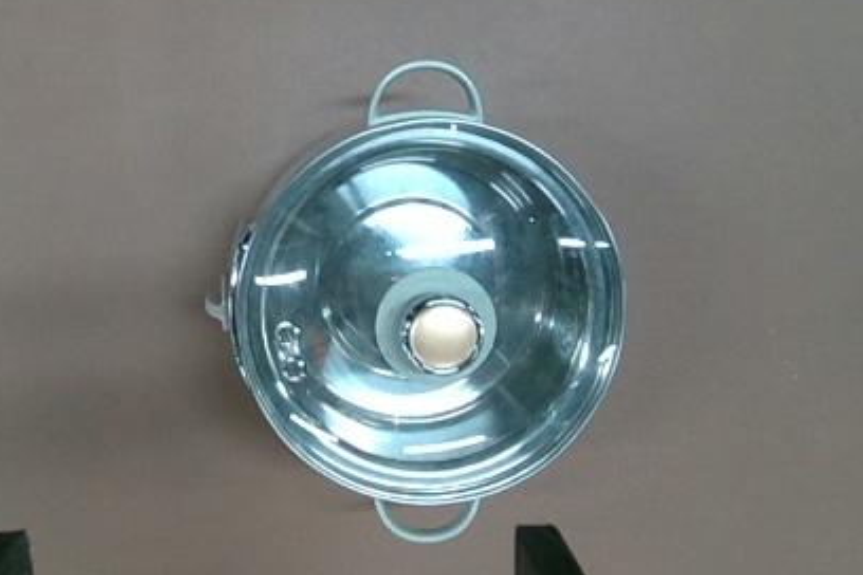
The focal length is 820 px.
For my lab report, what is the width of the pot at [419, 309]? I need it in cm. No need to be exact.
25 cm wide.
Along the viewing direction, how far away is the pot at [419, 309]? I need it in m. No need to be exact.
It's 0.47 m away.
